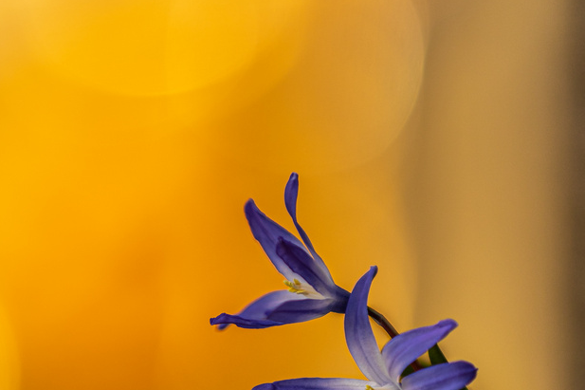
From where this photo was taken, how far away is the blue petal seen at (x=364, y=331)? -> About 10.2 centimetres.
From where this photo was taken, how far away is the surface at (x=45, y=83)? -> About 14.0 centimetres.
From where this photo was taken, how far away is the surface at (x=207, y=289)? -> About 14.2 centimetres.
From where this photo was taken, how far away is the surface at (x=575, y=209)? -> About 13.7 centimetres.
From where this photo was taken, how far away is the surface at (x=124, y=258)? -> About 14.3 centimetres.
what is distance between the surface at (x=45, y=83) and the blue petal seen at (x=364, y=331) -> About 7.3 centimetres.
